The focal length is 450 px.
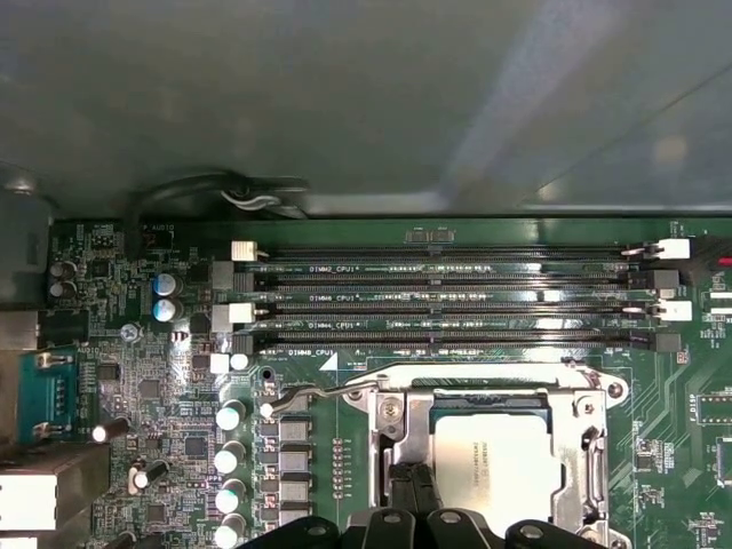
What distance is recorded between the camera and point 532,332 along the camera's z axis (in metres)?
0.162

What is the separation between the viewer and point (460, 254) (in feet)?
0.537

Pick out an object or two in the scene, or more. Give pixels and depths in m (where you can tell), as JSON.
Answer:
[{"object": "cpu", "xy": [495, 456], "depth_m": 0.154}, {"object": "thin wire locking lever", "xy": [315, 392]}, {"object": "green motherboard", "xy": [136, 400], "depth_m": 0.164}]

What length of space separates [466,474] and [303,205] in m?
0.109

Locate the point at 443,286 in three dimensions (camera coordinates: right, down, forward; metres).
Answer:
(0.028, 0.002, 0.163)

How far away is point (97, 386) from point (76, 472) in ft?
0.102

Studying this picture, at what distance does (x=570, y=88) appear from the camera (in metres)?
0.073

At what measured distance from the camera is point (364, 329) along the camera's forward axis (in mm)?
164

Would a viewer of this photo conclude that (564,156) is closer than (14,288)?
Yes

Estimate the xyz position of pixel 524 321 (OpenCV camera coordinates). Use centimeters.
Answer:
(5.7, 1.5, 16.3)

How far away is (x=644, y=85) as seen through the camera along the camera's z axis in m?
0.071

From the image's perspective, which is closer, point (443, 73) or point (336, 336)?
point (443, 73)

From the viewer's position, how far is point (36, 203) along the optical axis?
12.5 centimetres

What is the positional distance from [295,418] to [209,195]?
3.19 inches

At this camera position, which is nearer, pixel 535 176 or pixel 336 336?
pixel 535 176

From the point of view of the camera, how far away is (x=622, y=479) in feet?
0.532

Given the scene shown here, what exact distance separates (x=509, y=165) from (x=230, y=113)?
0.221 ft

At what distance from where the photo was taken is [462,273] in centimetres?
16.3
